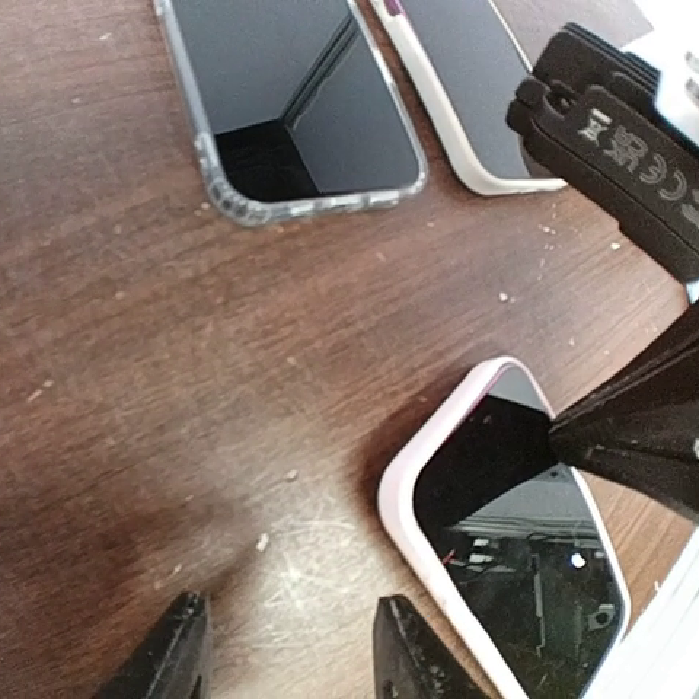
Question: To line the hand up with the pale-cased phone at (x=466, y=88), how far left or right, and how far up or down?
Answer: Correction is 7 cm to the right and 12 cm up.

Question: How far must the end effector move forward until its tips are level with the pale-cased phone at (x=466, y=88)?
Answer: Approximately 14 cm.

